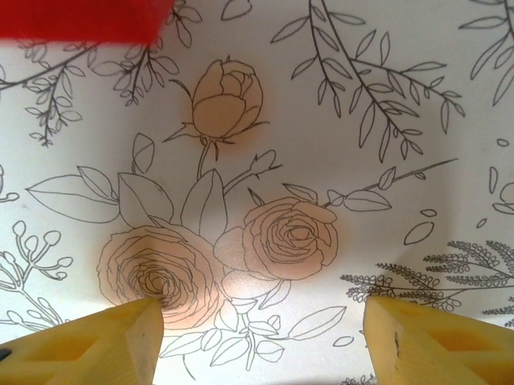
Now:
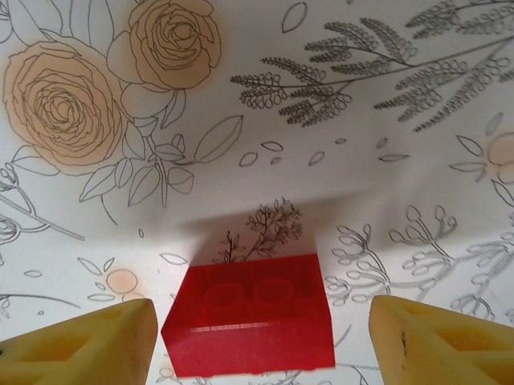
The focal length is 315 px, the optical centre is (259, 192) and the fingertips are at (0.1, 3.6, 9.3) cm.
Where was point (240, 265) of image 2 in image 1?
out of view
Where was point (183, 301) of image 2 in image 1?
out of view
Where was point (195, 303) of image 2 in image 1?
out of view
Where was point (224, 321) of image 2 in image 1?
out of view
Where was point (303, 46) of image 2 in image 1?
[423, 257]
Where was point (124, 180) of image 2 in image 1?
[210, 345]
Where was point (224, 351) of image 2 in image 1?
out of view
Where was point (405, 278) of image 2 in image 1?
out of view
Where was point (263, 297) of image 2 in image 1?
out of view
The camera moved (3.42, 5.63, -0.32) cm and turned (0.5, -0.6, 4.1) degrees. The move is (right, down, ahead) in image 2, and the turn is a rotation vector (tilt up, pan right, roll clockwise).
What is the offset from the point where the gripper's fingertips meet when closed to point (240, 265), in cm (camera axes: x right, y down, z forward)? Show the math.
Match in image 1: out of view, so can't triangulate
Depth by eye ≈ 11.3 cm
Right of the camera = (x − centre x) × depth / focal length = (240 − 259) × 11.3 / 315 = -0.7 cm
Down from the camera = (y − centre y) × depth / focal length = (265 − 192) × 11.3 / 315 = 2.6 cm
Offset = (right, down, depth) − fingertips = (-0.7, 2.6, 11.3) − (0.1, 3.6, 9.3) = (-0.8, -1.0, 2.0) cm
If I closed now, would that point be between the fingertips? no
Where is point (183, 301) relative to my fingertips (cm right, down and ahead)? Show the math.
Match in image 1: out of view, so can't triangulate
Depth by eye ≈ 9.8 cm
Right of the camera = (x − centre x) × depth / focal length = (183 − 259) × 9.8 / 315 = -2.4 cm
Down from the camera = (y − centre y) × depth / focal length = (301 − 192) × 9.8 / 315 = 3.4 cm
Offset = (right, down, depth) − fingertips = (-2.4, 3.4, 9.8) − (0.1, 3.6, 9.3) = (-2.5, -0.2, 0.5) cm
If I closed now, would that point be between the fingertips? maybe
